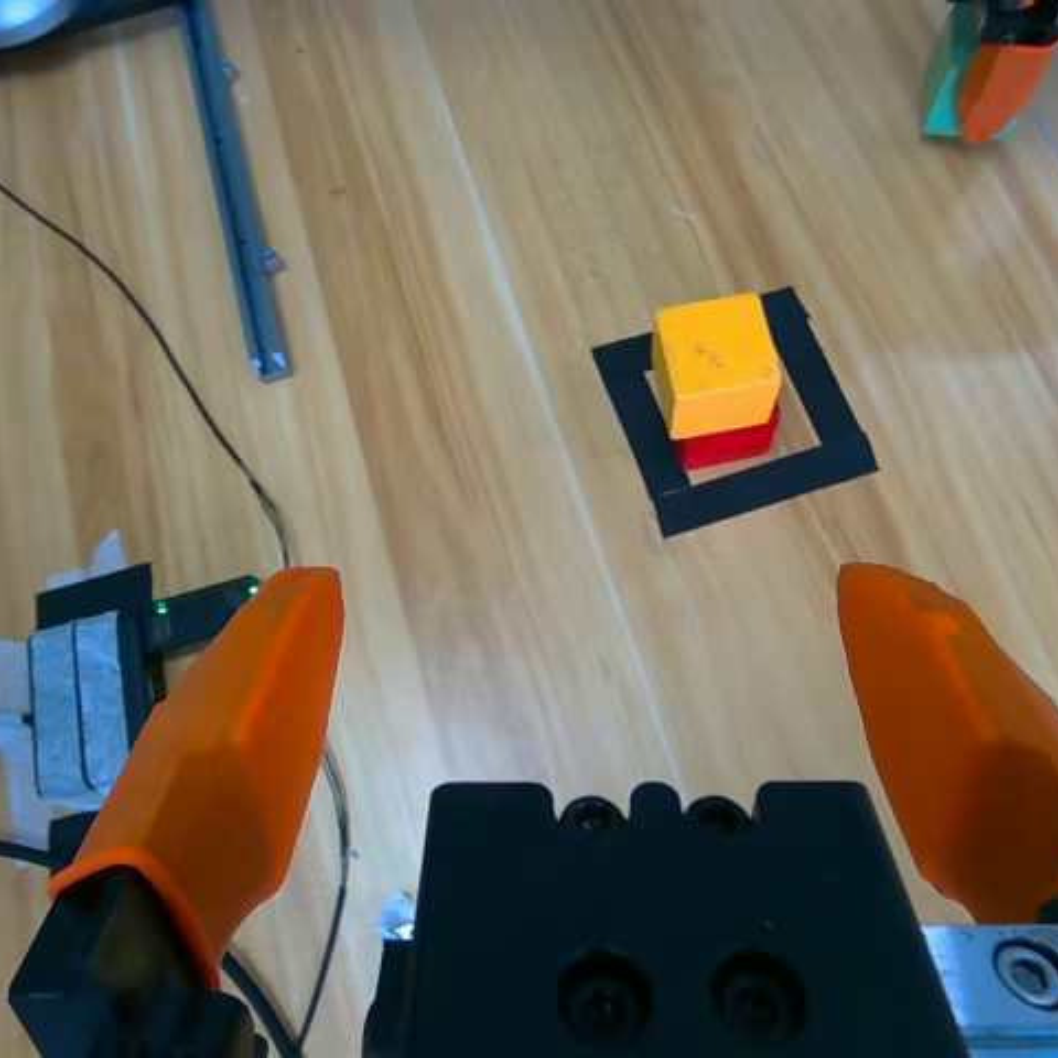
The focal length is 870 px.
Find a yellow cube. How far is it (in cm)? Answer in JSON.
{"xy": [713, 353], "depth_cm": 32.2}
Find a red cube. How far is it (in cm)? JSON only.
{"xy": [746, 441], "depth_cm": 37.1}
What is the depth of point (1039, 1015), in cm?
7.0
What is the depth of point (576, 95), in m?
0.465
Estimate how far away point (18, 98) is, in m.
0.496
